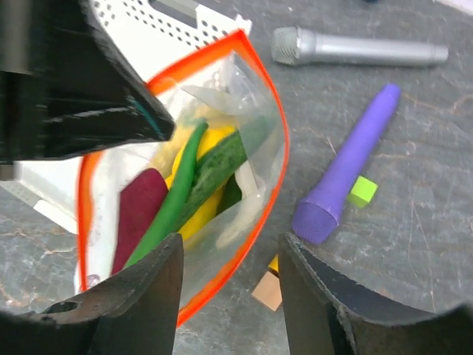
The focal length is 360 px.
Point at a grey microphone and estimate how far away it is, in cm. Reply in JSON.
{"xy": [302, 47], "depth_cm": 45.2}
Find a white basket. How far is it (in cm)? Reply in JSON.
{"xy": [129, 20], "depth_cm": 50.7}
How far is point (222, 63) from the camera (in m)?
0.21
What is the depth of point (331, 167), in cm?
41.4
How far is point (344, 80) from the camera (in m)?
0.48
